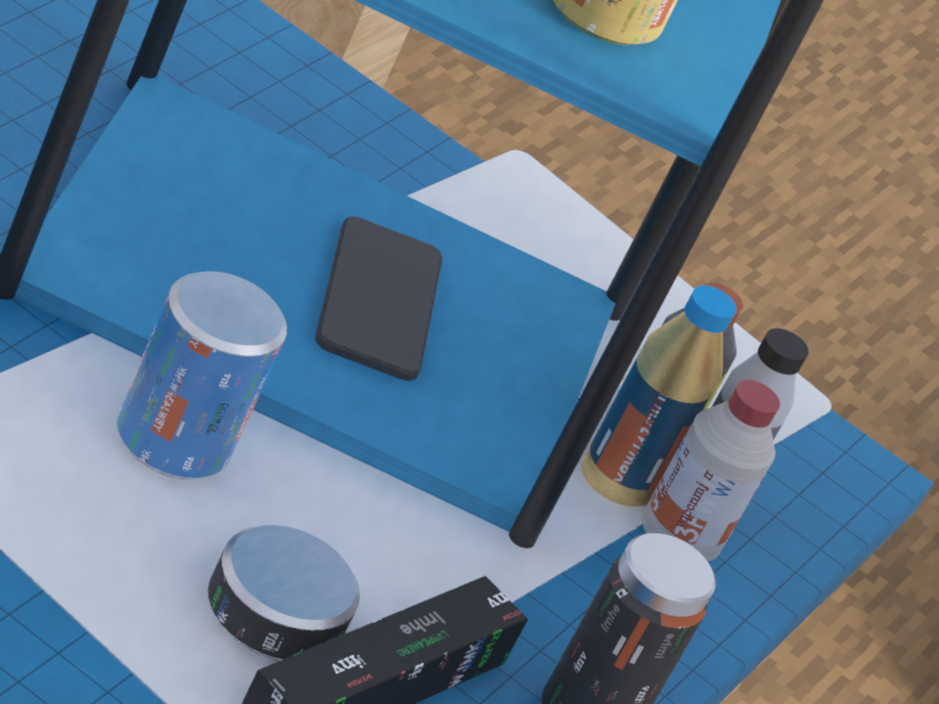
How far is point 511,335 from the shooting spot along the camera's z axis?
2.340 meters

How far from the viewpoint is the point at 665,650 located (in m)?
2.027

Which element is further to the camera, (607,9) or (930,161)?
(930,161)

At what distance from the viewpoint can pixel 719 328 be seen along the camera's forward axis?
219.7 centimetres

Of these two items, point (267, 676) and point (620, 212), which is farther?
point (620, 212)

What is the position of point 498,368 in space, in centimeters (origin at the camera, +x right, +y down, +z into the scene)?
(1.9, 1.1, 230.7)

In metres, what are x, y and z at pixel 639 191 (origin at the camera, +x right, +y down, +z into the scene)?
(0.191, -0.181, 3.955)

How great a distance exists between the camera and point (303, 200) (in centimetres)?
236.9

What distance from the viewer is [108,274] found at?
2.227 m

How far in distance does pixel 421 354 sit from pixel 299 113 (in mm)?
278

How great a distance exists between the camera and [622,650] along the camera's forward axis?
2.027 meters

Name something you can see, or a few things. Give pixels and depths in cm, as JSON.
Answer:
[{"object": "phone", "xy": [380, 298], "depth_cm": 230.2}, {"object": "bottle", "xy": [659, 400], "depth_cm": 221.8}]

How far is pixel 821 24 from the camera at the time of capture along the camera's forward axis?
14.452 ft

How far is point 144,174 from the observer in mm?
2323

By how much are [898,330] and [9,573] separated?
2.072 meters

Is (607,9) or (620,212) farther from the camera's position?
(620,212)

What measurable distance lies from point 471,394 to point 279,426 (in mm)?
144

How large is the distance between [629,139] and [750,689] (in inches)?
34.73
